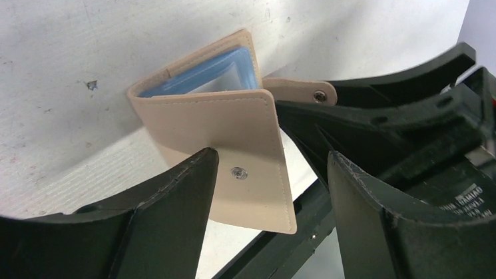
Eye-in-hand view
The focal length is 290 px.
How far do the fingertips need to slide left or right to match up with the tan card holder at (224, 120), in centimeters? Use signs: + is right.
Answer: -2.1
